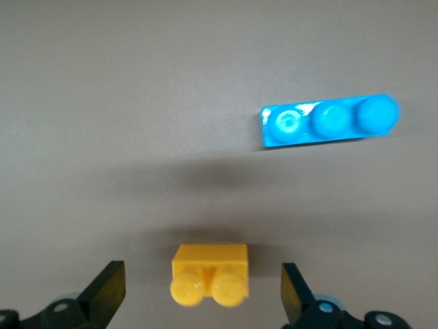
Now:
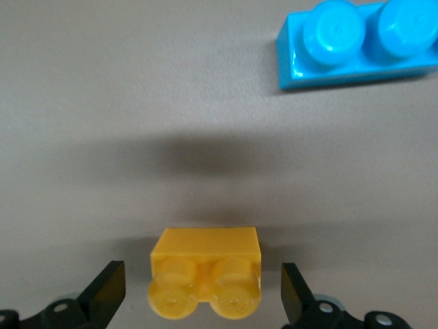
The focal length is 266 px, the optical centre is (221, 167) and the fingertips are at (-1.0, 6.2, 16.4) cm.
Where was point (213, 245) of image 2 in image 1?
[215, 257]
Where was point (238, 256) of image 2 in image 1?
[232, 264]
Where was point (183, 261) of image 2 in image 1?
[194, 266]
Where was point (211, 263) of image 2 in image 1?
[213, 268]
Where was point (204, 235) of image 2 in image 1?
[208, 249]
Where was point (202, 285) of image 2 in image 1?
[207, 283]
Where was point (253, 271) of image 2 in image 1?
[242, 274]
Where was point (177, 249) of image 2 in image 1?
[190, 258]
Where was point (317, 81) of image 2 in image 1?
[283, 145]
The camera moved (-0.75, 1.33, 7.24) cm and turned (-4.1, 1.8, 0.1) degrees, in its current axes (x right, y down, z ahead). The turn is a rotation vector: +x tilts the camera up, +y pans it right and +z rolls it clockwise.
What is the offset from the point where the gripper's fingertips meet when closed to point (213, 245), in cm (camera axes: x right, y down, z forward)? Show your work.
In image 1: (215, 257)
Lens distortion: small
Corrected for the turn = (215, 257) rotated by (4.1, -1.8, -0.1) degrees = (207, 236)
Disparity in y = 236 - 245 = -9 px, too small to triangulate
Depth: about 16.3 cm
Right of the camera = (x - centre x) * depth / focal length = (213 - 221) * 16.3 / 266 = -0.5 cm
Down from the camera = (y - centre y) * depth / focal length = (245 - 167) * 16.3 / 266 = 4.8 cm
From the fingertips = (right, down, depth) - fingertips = (-0.5, 4.8, 16.3) - (-1.0, 6.2, 16.4) = (0.5, -1.4, -0.1) cm
Between the fingers? maybe
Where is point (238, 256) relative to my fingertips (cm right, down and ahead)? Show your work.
In image 1: (232, 264)
Lens distortion: small
Corrected for the turn = (232, 264) rotated by (4.1, -1.8, -0.1) degrees = (224, 243)
Disparity in x = 224 - 238 = -14 px
Pixels from centre = 224 - 221 = 3 px
Depth = (focal length * move right - pixels from centre * move ahead) / disparity = (266 * (-0.75) - 3 * 7.24) / (-14) = (-199.5 - 21.72) / (-14) = -221.22 / (-14) = 15.8 cm
Right of the camera = (x - centre x) * depth / focal length = (238 - 221) * 15.8 / 266 = 1.0 cm
Down from the camera = (y - centre y) * depth / focal length = (256 - 167) * 15.8 / 266 = 5.3 cm
From the fingertips = (right, down, depth) - fingertips = (1.0, 5.3, 15.8) - (-1.0, 6.2, 16.4) = (2.0, -0.9, -0.6) cm
Between the fingers? maybe
